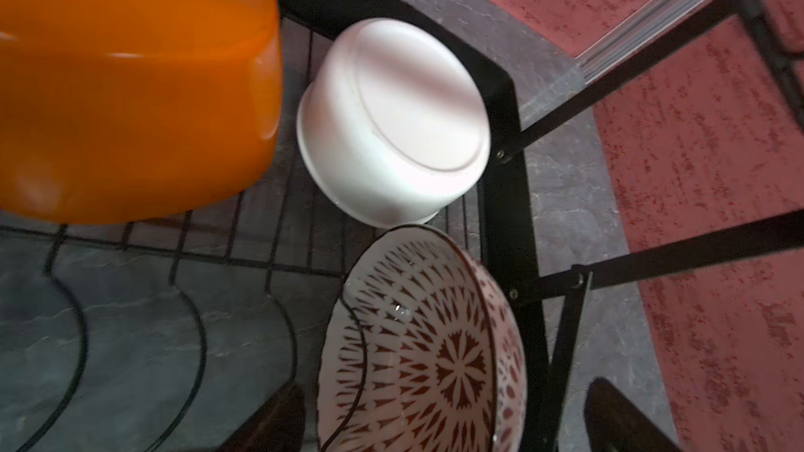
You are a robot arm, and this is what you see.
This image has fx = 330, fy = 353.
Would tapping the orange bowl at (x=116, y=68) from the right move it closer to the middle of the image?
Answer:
No
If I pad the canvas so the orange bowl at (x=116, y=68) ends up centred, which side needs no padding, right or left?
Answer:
Right
